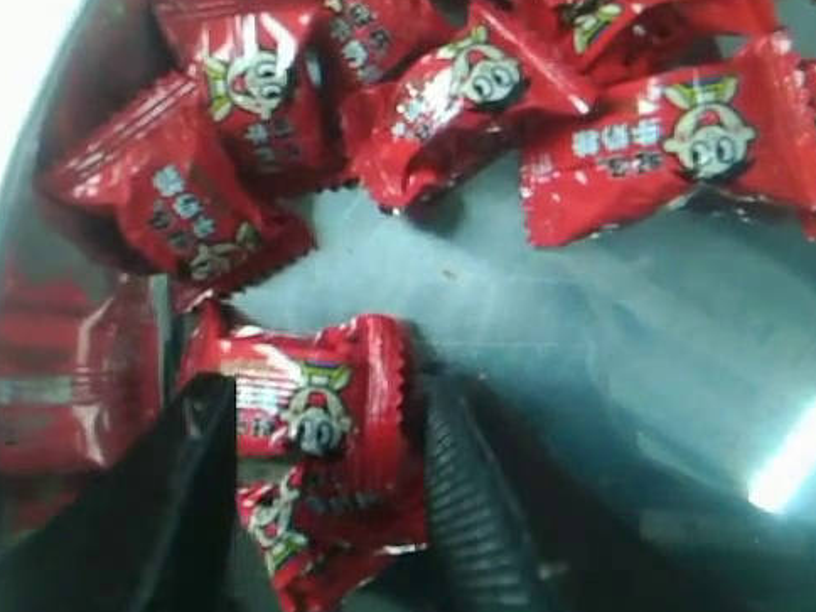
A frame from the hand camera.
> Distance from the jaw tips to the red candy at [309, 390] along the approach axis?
It's 0.6 in.
